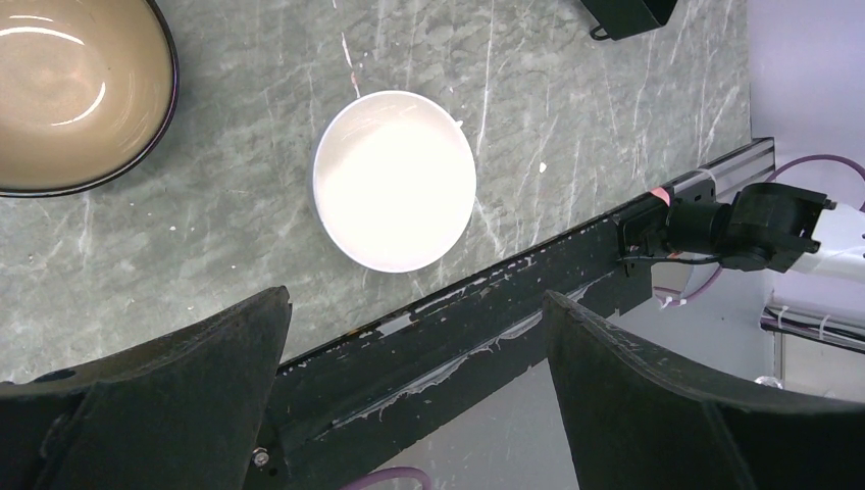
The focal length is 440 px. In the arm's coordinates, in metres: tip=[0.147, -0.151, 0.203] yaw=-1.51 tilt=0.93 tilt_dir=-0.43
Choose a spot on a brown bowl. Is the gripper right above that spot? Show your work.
Brown bowl: pixel (88, 53)
Spot straight below the gripper: (276, 248)
Error right in the picture ≈ -0.101 m
Error up in the picture ≈ 0.112 m
Picture right, in the arm's axes = (cos(yaw), sin(yaw)) = (cos(-1.51), sin(-1.51)) = (0.061, -0.998)
Picture up, in the arm's axes = (-sin(yaw), cos(yaw)) = (0.998, 0.061)
Move = error right * picture right + error up * picture up = -0.101 * (0.061, -0.998) + 0.112 * (0.998, 0.061) = (0.106, 0.108) m
New position = tip + move = (0.147, -0.151) + (0.106, 0.108) = (0.253, -0.043) m
Distance to move = sqrt(0.106^2 + 0.108^2) = 0.151 m
Lined up (within 0.02 m)? 0.151 >= 0.02, so no
